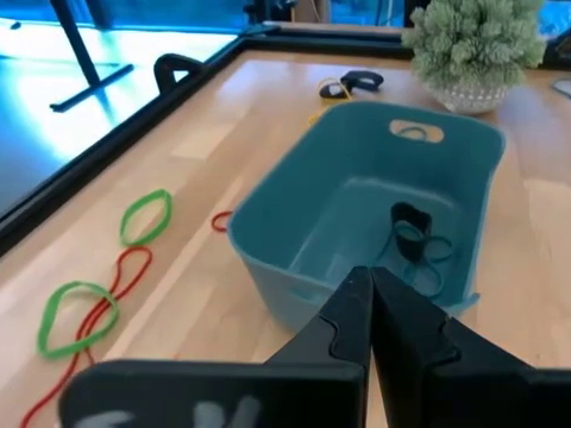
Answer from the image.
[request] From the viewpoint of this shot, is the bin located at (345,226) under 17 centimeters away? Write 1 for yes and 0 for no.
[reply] 0
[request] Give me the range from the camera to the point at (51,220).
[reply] That's 37.5 centimeters.
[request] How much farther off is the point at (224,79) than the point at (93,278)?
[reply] Estimated 29.1 centimeters.
